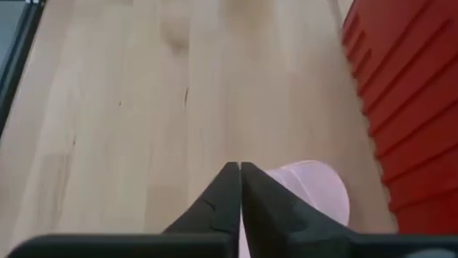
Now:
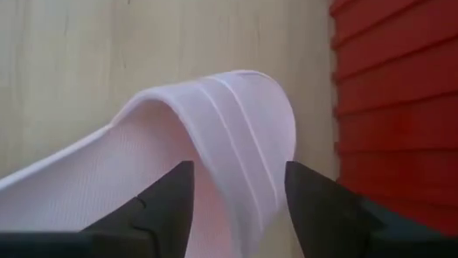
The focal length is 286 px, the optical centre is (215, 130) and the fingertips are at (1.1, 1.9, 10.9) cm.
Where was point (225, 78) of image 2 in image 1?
[291, 167]
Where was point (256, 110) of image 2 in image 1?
[310, 183]
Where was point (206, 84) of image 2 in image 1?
[280, 172]
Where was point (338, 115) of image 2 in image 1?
[386, 182]
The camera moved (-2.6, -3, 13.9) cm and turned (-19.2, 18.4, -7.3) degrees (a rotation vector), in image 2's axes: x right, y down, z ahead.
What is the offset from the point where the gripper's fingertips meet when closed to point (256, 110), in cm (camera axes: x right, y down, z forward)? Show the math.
Match in image 1: (310, 183)
Lens distortion: small
Without the rotation = (310, 183) rotated by (19.2, -18.4, 7.3) degrees = (213, 91)
Disparity in x = 213 − 256 = -43 px
Pixels from centre = 213 − 215 = -2 px
Depth = (focal length × move right − pixels from centre × move ahead) ÷ disparity = (286 × (-2.6) − (-2) × 13.9) ÷ (-43) = (-743.6 − (-27.8)) ÷ (-43) = -715.8 ÷ (-43) = 16.6 cm
Right of the camera = (x − centre x) × depth ÷ focal length = (256 − 215) × 16.6 ÷ 286 = 2.4 cm
Down from the camera = (y − centre y) × depth ÷ focal length = (110 − 130) × 16.6 ÷ 286 = -1.2 cm
From the fingertips = (right, down, depth) − fingertips = (2.4, -1.2, 16.6) − (1.1, 1.9, 10.9) = (1.3, -3.1, 5.7) cm
Between the fingers? no
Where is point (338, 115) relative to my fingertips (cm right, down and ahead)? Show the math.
Match in image 1: (386, 182)
Lens distortion: small
Without the rotation = (386, 182) rotated by (19.2, -18.4, 7.3) degrees = (276, 97)
Disparity in x = 276 − 338 = -62 px
Pixels from centre = 276 − 215 = 61 px
Depth = (focal length × move right − pixels from centre × move ahead) ÷ disparity = (286 × (-2.6) − 61 × 13.9) ÷ (-62) = (-743.6 − 847.9) ÷ (-62) = -1591.5 ÷ (-62) = 25.7 cm
Right of the camera = (x − centre x) × depth ÷ focal length = (338 − 215) × 25.7 ÷ 286 = 11.1 cm
Down from the camera = (y − centre y) × depth ÷ focal length = (115 − 130) × 25.7 ÷ 286 = -1.3 cm
From the fingertips = (right, down, depth) − fingertips = (11.1, -1.3, 25.7) − (1.1, 1.9, 10.9) = (10.0, -3.2, 14.8) cm
Between the fingers? no
